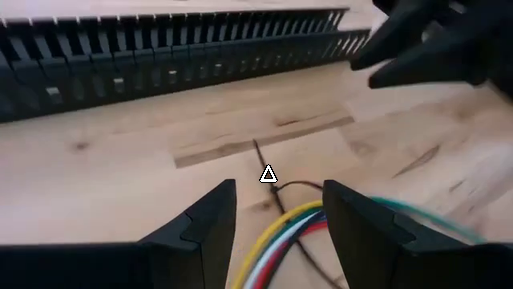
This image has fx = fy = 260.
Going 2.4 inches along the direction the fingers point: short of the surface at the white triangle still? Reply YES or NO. YES
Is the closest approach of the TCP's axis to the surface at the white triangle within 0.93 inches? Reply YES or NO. NO
